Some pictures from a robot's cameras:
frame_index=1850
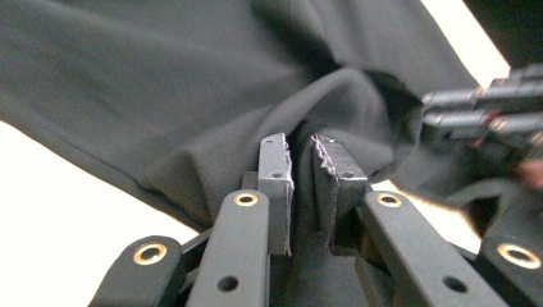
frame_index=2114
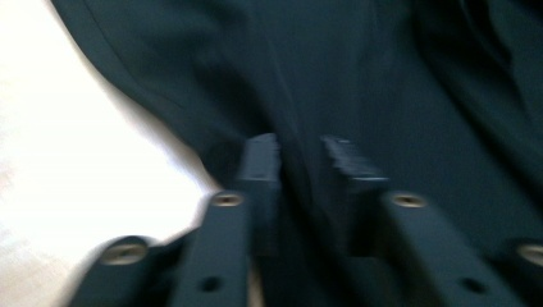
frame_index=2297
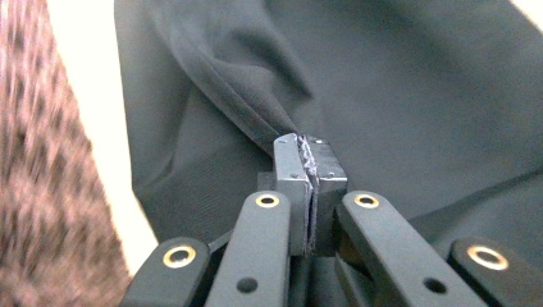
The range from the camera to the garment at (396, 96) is 0.220 m.
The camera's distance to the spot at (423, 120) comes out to 0.217 m.
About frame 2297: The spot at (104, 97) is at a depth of 0.189 m.
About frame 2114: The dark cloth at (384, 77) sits 0.183 m from the camera.
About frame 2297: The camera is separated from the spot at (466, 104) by 0.222 m.
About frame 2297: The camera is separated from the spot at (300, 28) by 0.223 m.
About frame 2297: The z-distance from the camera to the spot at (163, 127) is 0.189 m.
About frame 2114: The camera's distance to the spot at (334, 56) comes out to 0.176 m.
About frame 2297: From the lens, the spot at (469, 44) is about 0.226 m away.
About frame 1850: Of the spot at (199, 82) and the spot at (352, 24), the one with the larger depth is the spot at (352, 24).
